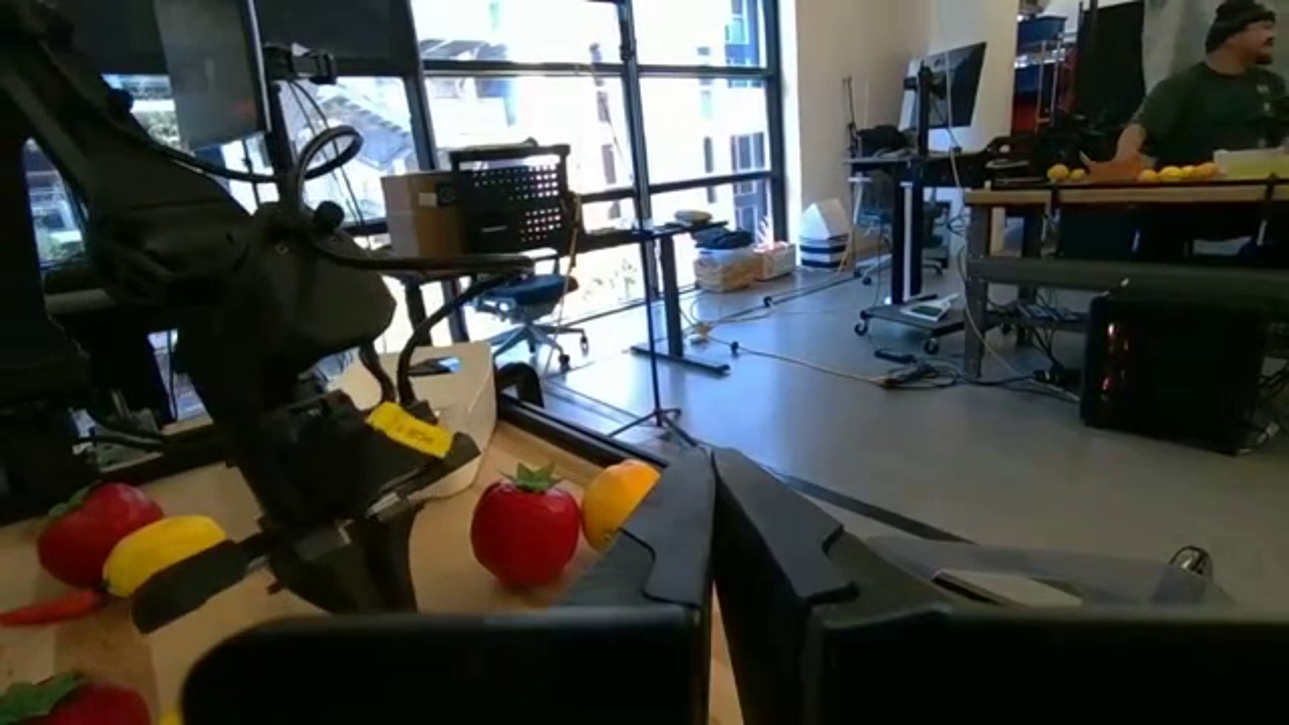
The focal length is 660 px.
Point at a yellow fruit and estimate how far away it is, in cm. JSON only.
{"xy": [625, 482], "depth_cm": 42.0}
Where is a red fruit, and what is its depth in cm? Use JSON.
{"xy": [109, 510], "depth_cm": 43.7}
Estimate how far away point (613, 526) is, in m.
0.401
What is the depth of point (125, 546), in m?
0.414
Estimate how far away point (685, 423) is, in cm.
290.3
